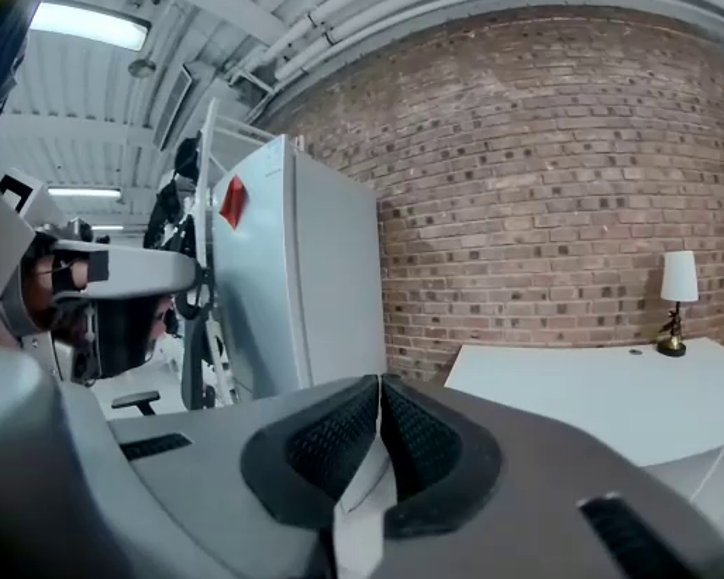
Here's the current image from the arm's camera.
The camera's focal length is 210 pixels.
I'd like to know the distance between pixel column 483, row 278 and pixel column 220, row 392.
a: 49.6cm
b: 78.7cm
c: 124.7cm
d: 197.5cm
c
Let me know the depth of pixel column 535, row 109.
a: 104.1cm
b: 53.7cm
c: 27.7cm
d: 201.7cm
b
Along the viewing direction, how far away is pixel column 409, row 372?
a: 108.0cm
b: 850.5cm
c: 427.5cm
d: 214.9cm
a
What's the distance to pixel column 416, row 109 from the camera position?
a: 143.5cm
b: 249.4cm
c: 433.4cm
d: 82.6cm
d
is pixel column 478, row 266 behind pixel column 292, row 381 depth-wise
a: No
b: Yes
b
